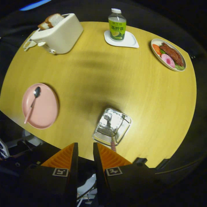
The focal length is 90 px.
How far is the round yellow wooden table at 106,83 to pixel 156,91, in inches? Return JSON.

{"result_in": 7.4}

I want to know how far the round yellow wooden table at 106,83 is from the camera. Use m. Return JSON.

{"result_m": 0.323}

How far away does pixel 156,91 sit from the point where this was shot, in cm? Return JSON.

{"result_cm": 30.7}

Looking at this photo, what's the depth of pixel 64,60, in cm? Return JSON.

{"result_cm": 33.7}

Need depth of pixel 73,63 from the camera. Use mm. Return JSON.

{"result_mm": 333}

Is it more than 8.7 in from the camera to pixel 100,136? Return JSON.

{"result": true}

